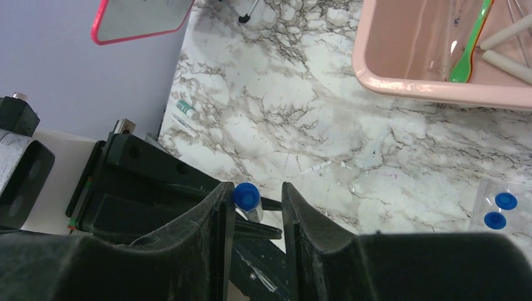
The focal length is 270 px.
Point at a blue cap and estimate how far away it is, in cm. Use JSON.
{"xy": [246, 195], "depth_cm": 12.9}
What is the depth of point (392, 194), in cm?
33.9
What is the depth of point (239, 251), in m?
0.501
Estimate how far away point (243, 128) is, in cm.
50.9
